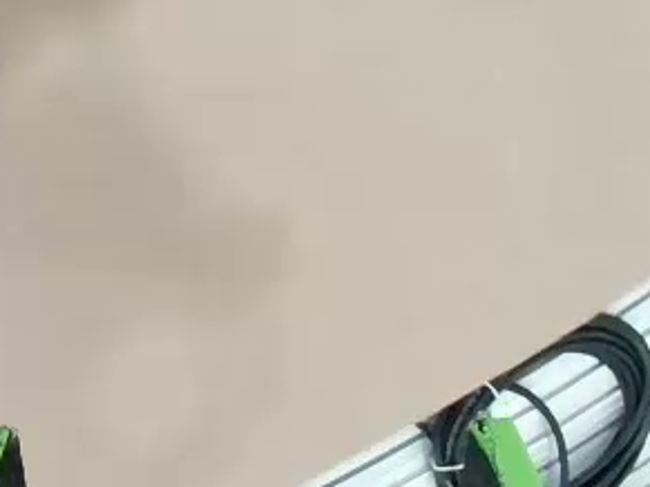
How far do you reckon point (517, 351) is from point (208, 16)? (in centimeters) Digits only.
20.3
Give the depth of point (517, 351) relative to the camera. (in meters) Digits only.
0.365
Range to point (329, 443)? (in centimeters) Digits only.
36.0
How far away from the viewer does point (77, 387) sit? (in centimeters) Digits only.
32.2
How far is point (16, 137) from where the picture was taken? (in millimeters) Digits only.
282
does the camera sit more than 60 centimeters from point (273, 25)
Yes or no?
no
